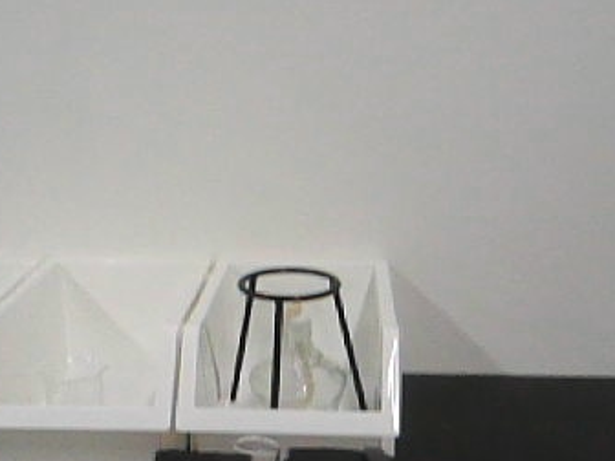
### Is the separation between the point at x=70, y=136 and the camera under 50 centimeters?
no

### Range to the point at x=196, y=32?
It's roughly 77.9 centimeters from the lens.

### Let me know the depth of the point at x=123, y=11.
Somewhere near 77.6 centimeters.

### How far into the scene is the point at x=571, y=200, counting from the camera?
Looks like 80.5 centimeters.

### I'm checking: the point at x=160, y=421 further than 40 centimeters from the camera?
yes

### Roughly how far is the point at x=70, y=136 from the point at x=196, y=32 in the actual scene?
Straight line: 14.6 centimeters.

